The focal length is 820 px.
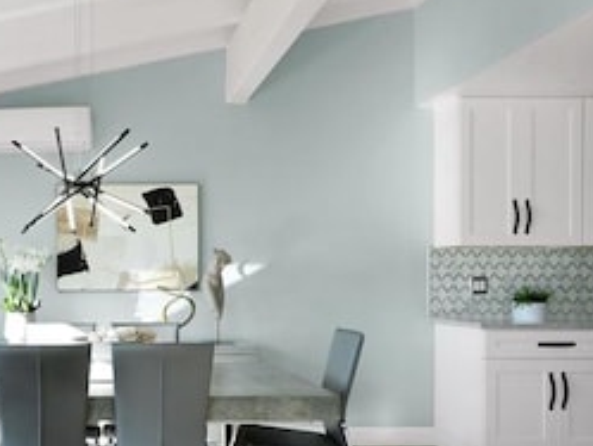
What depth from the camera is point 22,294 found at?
4177mm

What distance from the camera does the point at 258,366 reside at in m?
3.61

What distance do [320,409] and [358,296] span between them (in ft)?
9.86

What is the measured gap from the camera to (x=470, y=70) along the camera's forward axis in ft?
16.3

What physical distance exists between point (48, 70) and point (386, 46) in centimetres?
227

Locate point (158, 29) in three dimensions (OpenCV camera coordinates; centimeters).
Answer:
(-85, -117, 498)

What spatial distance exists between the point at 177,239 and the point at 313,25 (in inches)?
67.7

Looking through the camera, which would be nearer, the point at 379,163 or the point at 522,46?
the point at 522,46

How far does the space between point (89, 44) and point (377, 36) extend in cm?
200

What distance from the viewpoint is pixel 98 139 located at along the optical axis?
539cm

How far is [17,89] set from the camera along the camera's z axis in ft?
17.4

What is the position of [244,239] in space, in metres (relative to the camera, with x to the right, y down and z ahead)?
(-0.36, 0.11, 5.53)

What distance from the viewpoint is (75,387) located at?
263 cm

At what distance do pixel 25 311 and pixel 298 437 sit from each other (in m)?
1.65

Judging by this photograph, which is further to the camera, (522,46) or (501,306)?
(501,306)

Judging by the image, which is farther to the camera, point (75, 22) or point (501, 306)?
point (501, 306)

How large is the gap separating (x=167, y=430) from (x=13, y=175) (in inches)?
122

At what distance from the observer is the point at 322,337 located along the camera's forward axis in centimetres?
558

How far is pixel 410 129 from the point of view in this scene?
584 centimetres

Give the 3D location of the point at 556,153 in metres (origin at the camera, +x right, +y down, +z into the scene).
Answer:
(1.52, -0.40, 5.48)

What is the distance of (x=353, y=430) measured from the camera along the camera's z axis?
5584 mm
